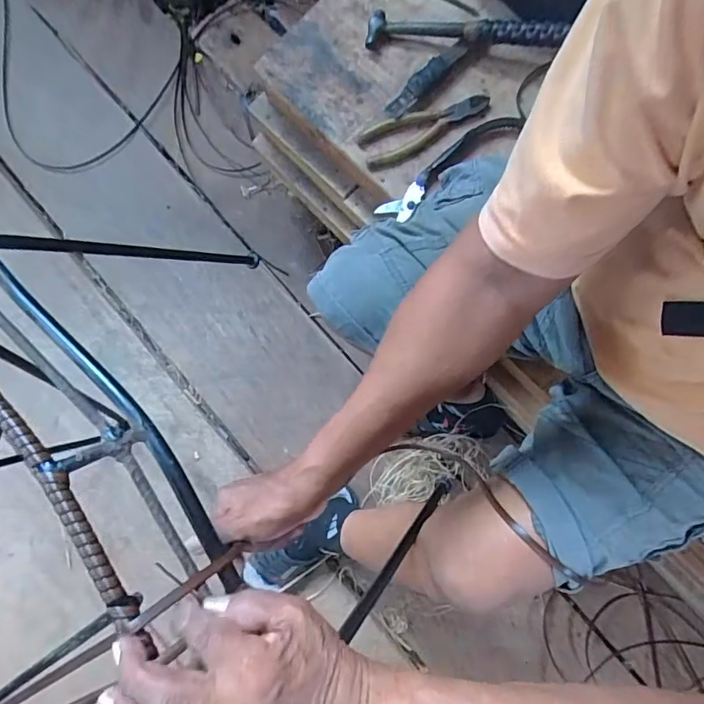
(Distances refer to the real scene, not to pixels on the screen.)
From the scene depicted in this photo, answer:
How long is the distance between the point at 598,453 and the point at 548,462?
0.150ft

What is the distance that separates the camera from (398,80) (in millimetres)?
644

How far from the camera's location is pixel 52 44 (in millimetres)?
1086

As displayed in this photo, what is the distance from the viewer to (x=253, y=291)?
0.94 metres

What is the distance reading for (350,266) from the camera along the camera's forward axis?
1.705ft

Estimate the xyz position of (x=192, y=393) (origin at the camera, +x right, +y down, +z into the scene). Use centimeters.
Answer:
(-30.6, 7.9, 93.0)

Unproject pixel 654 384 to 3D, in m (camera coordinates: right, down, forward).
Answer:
(0.241, 0.026, 0.383)

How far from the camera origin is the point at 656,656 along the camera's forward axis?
2.654 feet

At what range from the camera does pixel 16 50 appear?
1071 mm

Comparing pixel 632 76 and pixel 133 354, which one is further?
pixel 133 354

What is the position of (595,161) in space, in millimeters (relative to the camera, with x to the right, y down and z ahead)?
(122, -95, 243)

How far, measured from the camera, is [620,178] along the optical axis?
0.24 metres

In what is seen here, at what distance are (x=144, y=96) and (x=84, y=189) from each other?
0.25m

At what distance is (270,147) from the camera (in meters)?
0.78

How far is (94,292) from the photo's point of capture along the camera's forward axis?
3.155 ft

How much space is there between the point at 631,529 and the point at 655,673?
59.1cm

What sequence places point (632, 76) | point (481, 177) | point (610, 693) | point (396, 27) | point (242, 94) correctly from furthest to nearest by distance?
1. point (242, 94)
2. point (396, 27)
3. point (481, 177)
4. point (610, 693)
5. point (632, 76)

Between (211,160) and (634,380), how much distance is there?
91.0cm

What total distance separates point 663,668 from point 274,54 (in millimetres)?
1135

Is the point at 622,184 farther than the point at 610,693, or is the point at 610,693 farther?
the point at 610,693

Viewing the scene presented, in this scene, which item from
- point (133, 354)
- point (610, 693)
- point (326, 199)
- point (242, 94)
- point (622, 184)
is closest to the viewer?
point (622, 184)

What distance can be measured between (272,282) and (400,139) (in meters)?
0.41

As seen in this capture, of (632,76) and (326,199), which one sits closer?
(632,76)
